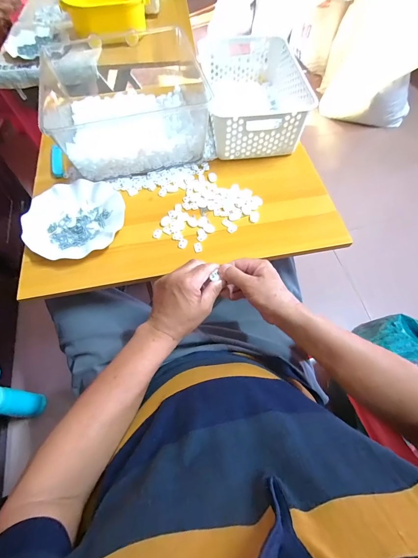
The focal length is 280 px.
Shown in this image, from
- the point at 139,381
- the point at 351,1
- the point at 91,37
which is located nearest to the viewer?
the point at 139,381

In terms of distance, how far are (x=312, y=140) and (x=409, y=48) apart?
1.702 ft

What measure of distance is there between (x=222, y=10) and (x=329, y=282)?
200.4 centimetres

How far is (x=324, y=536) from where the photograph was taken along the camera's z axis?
0.18 metres

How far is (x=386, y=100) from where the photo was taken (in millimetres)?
1302

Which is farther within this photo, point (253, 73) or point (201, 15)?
point (201, 15)

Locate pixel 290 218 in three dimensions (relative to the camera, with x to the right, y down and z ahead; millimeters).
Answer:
(155, -114, 531)

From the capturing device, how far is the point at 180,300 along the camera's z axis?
38.4cm

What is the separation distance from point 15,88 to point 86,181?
584mm

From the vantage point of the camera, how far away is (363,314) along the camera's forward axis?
3.256ft

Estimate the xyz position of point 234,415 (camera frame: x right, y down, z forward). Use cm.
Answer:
(2.7, 14.2, 29.2)

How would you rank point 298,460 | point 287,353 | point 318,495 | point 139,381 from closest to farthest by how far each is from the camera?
point 318,495 < point 298,460 < point 139,381 < point 287,353

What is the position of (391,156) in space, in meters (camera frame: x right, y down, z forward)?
(0.987, -0.660, 1.517)

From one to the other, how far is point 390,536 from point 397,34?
1803mm

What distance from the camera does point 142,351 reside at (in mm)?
369

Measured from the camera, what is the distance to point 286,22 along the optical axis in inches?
64.39

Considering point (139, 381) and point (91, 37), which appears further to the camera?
point (91, 37)

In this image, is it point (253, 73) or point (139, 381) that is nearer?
point (139, 381)

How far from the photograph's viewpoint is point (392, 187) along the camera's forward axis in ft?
5.31

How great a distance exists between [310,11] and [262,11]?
35.6 cm

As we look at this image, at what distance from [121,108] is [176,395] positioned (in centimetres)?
66.1

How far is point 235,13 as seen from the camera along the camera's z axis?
1.81 meters

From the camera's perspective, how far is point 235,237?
0.53m
